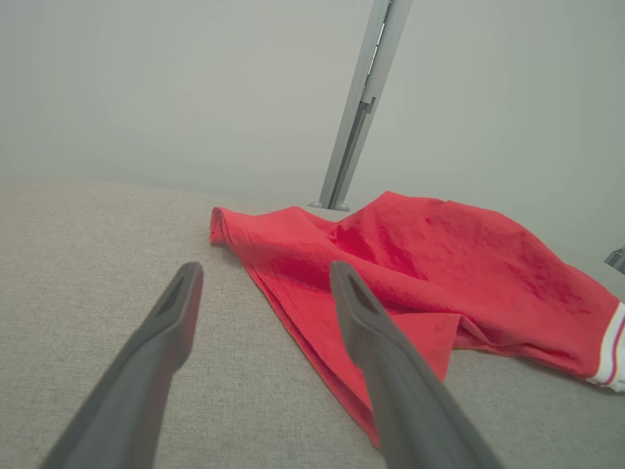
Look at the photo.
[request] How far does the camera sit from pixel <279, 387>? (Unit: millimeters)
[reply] 227 millimeters
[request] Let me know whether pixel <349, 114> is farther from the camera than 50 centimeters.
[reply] Yes
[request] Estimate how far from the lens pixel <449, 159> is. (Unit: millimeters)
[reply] 843 millimeters
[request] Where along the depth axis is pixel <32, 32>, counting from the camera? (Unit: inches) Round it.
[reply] 20 inches
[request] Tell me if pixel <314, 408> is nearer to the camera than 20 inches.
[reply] Yes
